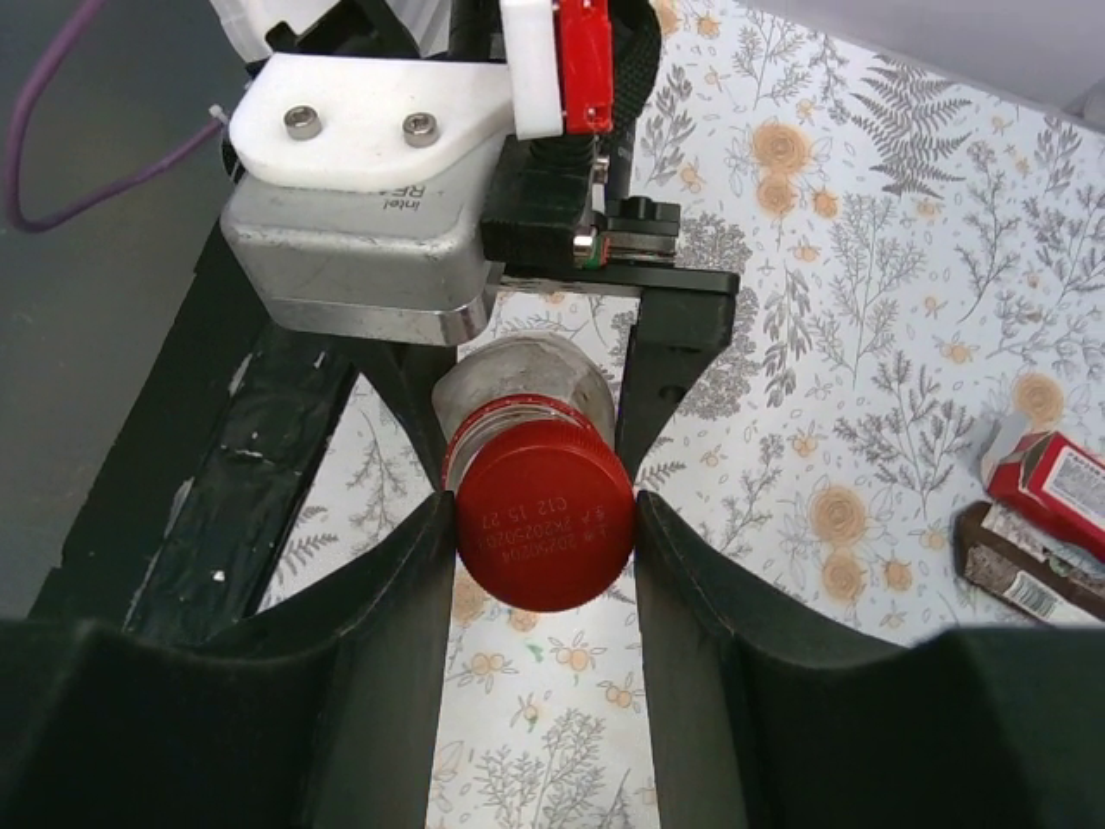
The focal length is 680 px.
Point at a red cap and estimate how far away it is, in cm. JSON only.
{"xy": [546, 493], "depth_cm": 13.9}
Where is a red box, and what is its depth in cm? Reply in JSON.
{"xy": [1048, 479], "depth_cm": 43.4}
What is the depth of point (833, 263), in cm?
50.0
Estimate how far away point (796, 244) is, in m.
0.50
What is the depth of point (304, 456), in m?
0.44
